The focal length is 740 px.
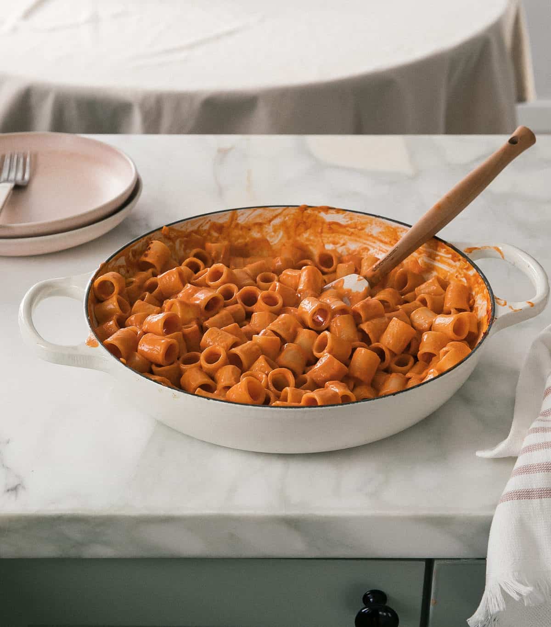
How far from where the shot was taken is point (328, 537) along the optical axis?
70cm

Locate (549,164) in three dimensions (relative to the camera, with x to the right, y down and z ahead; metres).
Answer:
(0.50, -0.27, 1.35)

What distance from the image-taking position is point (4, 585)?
0.78 m

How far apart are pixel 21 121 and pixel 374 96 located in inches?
35.4

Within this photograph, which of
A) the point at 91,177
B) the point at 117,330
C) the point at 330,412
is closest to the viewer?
the point at 330,412

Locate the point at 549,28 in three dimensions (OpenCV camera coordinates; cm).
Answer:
(145, -151, 392)

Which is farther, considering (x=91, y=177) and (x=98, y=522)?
(x=91, y=177)

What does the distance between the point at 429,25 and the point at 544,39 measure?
2151 millimetres

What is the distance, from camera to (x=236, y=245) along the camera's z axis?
39.5 inches

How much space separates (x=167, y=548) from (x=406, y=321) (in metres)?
0.36

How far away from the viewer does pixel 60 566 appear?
2.50 feet

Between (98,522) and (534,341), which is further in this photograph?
(534,341)

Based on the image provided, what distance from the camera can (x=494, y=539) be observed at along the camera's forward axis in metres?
0.65

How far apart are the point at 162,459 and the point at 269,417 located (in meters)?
0.14

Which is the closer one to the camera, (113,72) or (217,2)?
(113,72)

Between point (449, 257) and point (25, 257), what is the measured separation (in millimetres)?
611

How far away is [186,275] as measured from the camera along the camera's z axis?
2.99ft

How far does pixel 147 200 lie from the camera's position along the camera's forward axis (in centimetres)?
124

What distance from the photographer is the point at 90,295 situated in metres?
0.82

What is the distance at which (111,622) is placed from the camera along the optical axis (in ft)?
2.67

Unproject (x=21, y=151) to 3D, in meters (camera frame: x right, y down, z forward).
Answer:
(-0.44, -0.28, 1.28)

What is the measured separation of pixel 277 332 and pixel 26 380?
0.29 meters

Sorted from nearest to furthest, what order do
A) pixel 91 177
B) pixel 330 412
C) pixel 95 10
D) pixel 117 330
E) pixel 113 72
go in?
pixel 330 412 → pixel 117 330 → pixel 91 177 → pixel 113 72 → pixel 95 10
